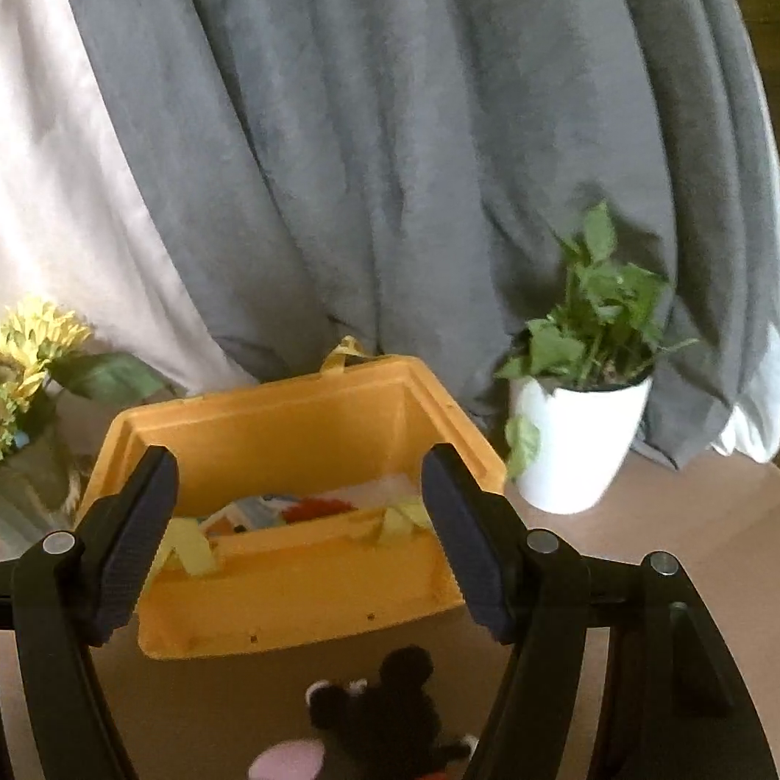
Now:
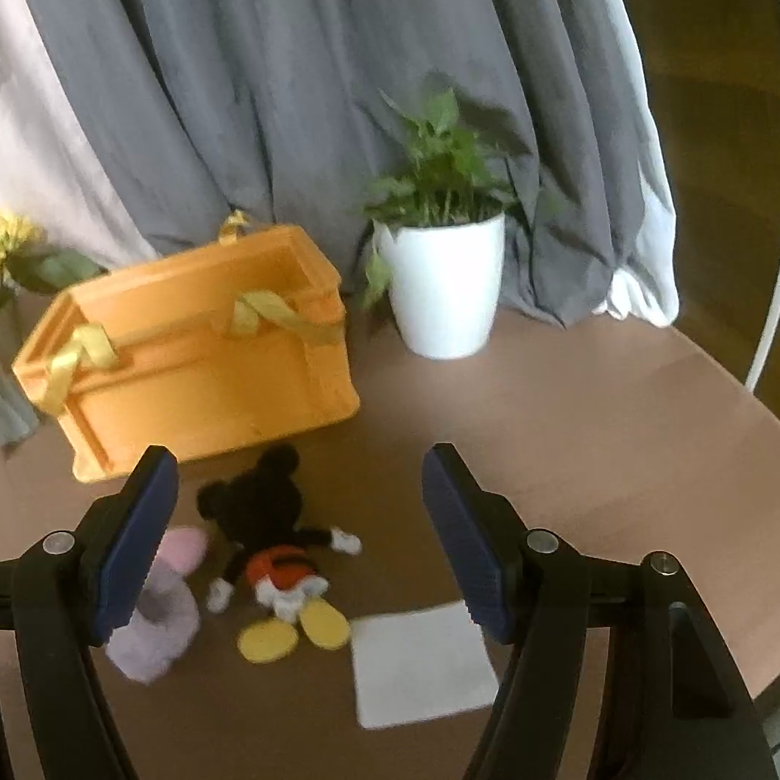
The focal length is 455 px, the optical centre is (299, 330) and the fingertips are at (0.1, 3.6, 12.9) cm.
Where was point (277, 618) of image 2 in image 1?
out of view
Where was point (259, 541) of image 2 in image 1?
[388, 761]
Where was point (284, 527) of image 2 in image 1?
[424, 751]
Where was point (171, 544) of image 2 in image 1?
[284, 764]
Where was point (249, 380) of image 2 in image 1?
[376, 573]
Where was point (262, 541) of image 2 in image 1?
[391, 761]
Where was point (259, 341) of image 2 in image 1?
[403, 544]
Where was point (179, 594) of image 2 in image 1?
out of view
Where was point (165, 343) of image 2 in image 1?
[287, 548]
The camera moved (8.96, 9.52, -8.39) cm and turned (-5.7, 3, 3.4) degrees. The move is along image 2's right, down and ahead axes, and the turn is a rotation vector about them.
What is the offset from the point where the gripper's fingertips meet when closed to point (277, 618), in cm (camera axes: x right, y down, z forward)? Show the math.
Match in image 1: out of view, so can't triangulate
Depth ≈ 24.3 cm
Right of the camera ≈ -1.4 cm
Down from the camera ≈ 18.0 cm
From the fingertips = (right, down, depth) - fingertips = (-1.4, 18.0, 24.3) - (0.1, 3.6, 12.9) = (-1.5, 14.4, 11.4) cm
Between the fingers? no
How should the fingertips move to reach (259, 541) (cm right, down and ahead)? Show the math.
Match in image 1: (388, 761)
Lens distortion: too large to triangulate
Depth ≈ 27.8 cm
Right of the camera ≈ -2.7 cm
Down from the camera ≈ 14.0 cm
From the fingertips = (right, down, depth) - fingertips = (-2.7, 14.0, 27.8) - (0.1, 3.6, 12.9) = (-2.8, 10.4, 14.9) cm
Between the fingers? no
